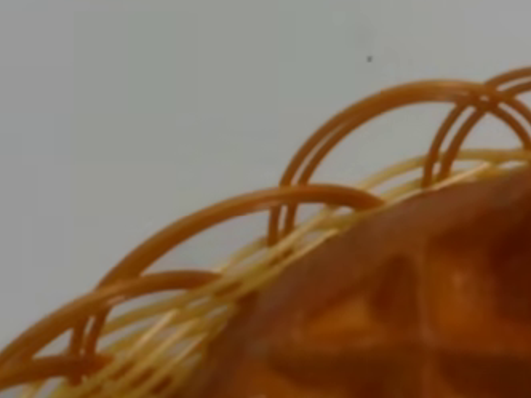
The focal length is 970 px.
> How far ahead of the fingertips is the basket @ (407, 101), measured along the gripper's pointing direction (cm)?
11.2 cm
> The gripper needs to line up with the basket @ (407, 101); what side-to-side move does that take (cm)?
right by 2.6 cm
